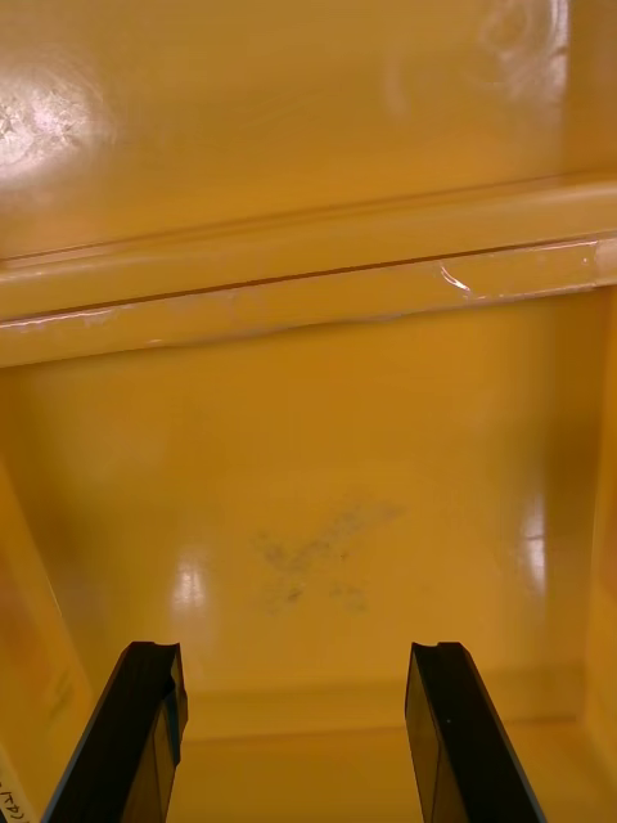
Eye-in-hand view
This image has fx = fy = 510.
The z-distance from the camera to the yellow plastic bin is 16 cm.
